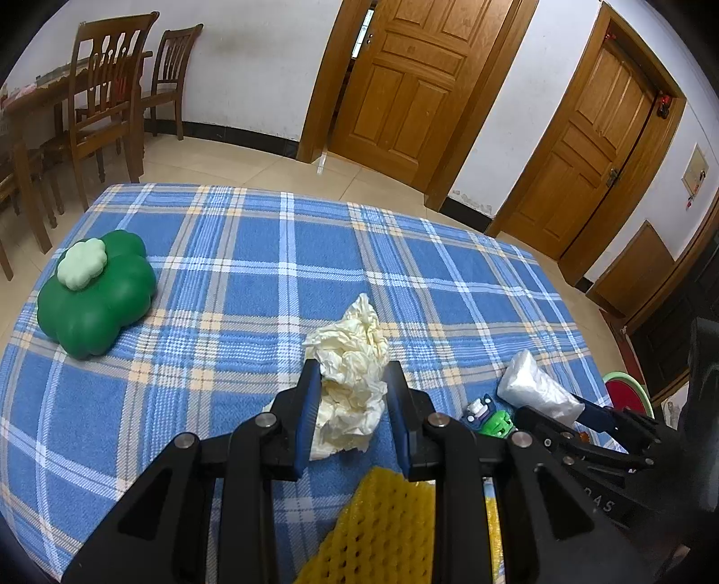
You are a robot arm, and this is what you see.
### From this vantage point, how far off is the point at <357, 396> in millimeters? Format: JSON
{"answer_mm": 109}

### How far away does the crumpled cream paper wad at <350, 360> sit from the point where this was shot in millimeters? Format: JSON
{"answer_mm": 112}

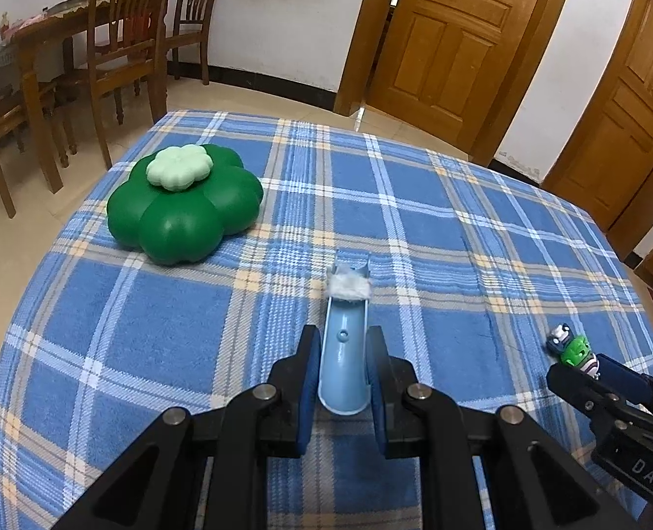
### From this vantage point, how far off is the green flower-shaped container at <183, 205> in millimeters? Format: JSON
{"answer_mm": 139}

### How far away does the blue plaid tablecloth at <448, 227> sit from the point where this was shot in millimeters? Format: JSON
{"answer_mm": 211}

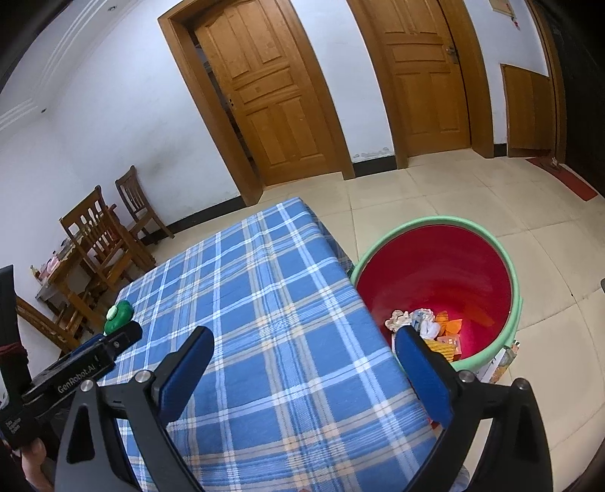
### From this vantage point, how far off is the point at <483, 147> in millimeters? Format: JSON
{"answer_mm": 1375}

### How far away does the blue plaid cloth at <264, 284> sit from the point where this was shot in millimeters? Format: JSON
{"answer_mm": 324}

